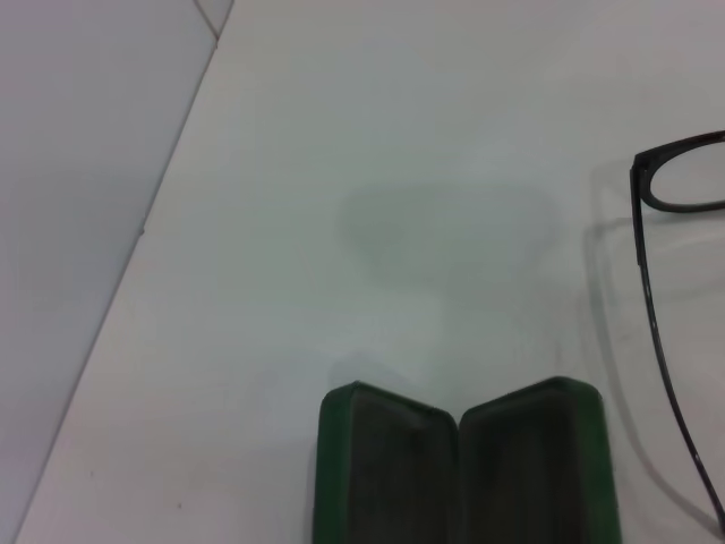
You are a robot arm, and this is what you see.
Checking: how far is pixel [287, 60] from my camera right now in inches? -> 15.9
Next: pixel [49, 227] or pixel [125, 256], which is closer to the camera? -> pixel [49, 227]
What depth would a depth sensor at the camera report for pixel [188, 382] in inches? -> 13.0
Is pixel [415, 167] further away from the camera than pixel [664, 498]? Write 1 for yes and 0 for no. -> 1
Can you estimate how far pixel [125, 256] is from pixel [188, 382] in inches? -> 3.2
